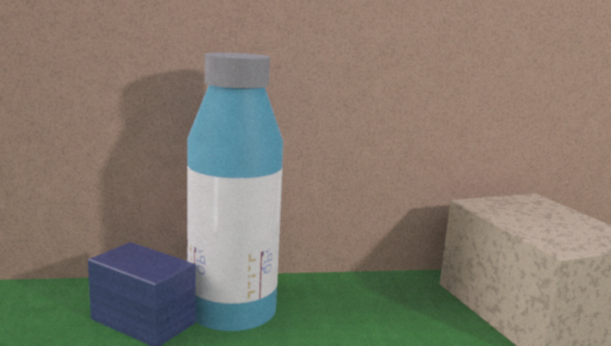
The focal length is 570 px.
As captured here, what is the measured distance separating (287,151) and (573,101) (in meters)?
0.175

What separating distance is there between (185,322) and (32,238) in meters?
0.105

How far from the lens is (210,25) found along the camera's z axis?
11.58 inches

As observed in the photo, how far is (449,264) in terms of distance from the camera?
32.6cm

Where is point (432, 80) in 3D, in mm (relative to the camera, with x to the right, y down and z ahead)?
(72, -53, 322)

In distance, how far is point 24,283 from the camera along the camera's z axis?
1.019 ft

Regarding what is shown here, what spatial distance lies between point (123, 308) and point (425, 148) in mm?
187

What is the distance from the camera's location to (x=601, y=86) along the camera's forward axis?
0.340 m

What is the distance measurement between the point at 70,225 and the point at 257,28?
14.9 centimetres

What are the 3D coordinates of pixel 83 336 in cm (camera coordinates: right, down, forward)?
(-10.4, 7.7, 26.5)

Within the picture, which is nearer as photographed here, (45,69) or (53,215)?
(45,69)

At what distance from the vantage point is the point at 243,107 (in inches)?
10.00

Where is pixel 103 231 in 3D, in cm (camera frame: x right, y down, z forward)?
(-11.3, 3.2, 31.5)

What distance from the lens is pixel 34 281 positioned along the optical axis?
31.4 centimetres

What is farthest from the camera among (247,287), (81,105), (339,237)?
(339,237)

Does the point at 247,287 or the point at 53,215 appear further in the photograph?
the point at 53,215

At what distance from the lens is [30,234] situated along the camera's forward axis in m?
0.309

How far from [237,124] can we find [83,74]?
0.096m

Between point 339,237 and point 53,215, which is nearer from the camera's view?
point 53,215

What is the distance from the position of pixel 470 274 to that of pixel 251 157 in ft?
0.460

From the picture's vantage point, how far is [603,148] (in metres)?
0.352

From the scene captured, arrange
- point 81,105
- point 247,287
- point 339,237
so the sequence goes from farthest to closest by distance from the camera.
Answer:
point 339,237 → point 81,105 → point 247,287

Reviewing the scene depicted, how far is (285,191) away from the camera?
1.070 ft
